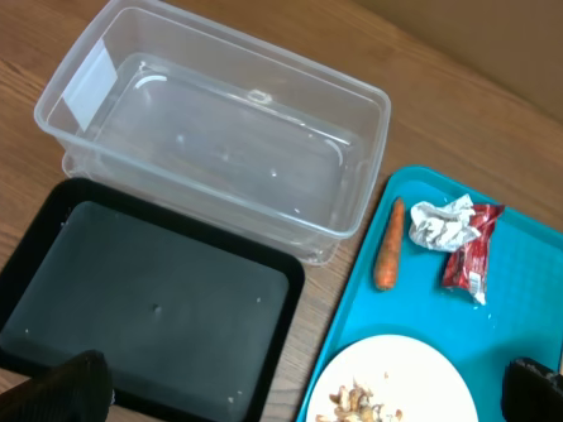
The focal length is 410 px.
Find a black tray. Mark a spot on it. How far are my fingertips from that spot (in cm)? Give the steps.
Where the fingertips would meet: at (305, 374), depth ≈ 9.5 cm
Black tray: at (132, 283), depth ≈ 42.5 cm
Ahead = object depth − fingertip depth = 42.5 − 9.5 = 33.0 cm
Right of the fingertips ≈ -18.3 cm
Down from the fingertips ≈ 2.3 cm
Straight-line distance = √(ahead² + right² + down²) = √(33.0² + (-18.3)² + 2.3²) = 37.8 cm
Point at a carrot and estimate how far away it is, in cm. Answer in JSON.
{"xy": [387, 260], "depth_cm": 47.4}
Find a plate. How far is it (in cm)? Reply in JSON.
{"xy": [392, 364], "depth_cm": 45.3}
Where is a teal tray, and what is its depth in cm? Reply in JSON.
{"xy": [502, 330], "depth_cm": 50.3}
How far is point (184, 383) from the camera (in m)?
0.405
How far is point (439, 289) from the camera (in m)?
0.502
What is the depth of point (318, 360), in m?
0.442
